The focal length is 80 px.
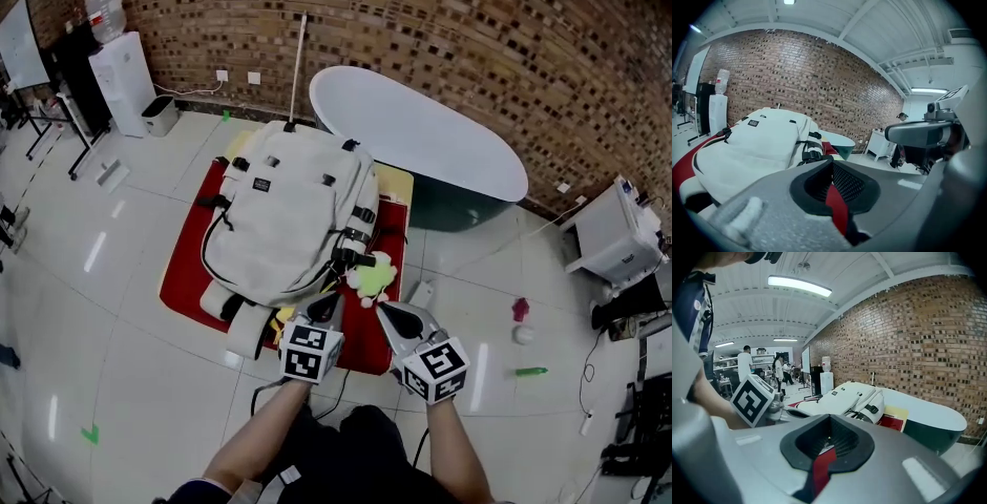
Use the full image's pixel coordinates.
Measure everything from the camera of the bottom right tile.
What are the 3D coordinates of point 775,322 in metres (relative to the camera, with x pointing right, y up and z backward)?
(-2.044, 2.099, -2.183)

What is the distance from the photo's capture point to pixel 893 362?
97.9 cm

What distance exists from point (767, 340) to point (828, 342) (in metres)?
3.731

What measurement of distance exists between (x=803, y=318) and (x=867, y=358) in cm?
271.2

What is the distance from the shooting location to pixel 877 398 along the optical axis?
312mm

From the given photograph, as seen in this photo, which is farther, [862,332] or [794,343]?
[794,343]

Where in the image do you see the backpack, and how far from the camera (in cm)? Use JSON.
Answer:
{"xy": [843, 396], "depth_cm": 43.1}

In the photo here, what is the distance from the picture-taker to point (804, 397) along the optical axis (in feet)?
8.462

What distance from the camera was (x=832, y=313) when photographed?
2043mm

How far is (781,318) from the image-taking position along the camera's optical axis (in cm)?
210.4

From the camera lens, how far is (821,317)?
240.9 cm

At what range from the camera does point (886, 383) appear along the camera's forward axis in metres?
1.111

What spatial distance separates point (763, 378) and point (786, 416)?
4.066m

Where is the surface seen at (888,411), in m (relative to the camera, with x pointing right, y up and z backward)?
(0.326, -0.190, -0.347)

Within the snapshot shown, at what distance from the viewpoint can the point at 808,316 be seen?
2.276 m

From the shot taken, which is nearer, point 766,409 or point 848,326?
point 766,409

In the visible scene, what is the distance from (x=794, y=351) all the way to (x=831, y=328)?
3.370 m
